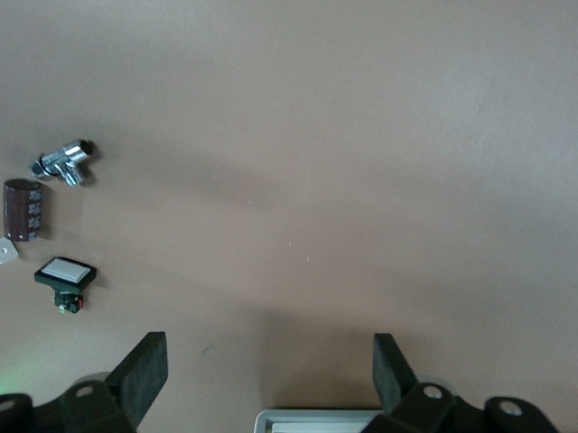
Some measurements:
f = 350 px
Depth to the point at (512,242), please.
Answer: Maybe 35.0 cm.
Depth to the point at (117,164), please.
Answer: Maybe 35.1 cm.
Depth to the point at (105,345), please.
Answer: Maybe 43.7 cm.
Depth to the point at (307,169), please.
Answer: Maybe 33.9 cm.
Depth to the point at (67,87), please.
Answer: Maybe 32.8 cm.
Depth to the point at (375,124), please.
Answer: Maybe 32.0 cm.
